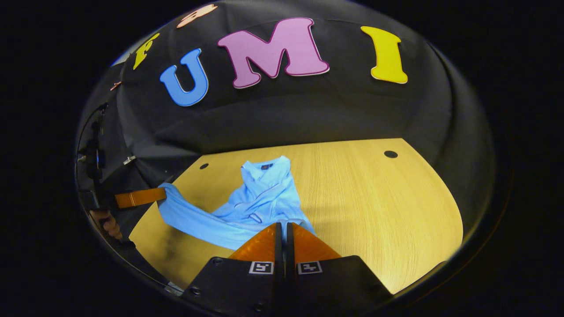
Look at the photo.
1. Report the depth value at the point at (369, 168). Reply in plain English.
The distance between the lens and the point at (369, 168) is 0.367 meters.
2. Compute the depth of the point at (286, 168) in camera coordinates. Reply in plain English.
From the lens, the point at (286, 168) is about 0.456 meters away.
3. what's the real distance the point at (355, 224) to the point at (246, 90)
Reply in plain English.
The distance from the point at (355, 224) to the point at (246, 90) is 0.576 meters.
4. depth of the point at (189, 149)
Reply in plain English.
The point at (189, 149) sits 0.688 meters from the camera.
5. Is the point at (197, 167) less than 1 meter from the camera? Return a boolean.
true
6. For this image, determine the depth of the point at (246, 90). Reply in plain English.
The range from the camera to the point at (246, 90) is 0.460 meters.
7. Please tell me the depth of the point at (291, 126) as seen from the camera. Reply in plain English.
The point at (291, 126) sits 0.558 meters from the camera.
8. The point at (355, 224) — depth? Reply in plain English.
The depth of the point at (355, 224) is 0.230 meters.
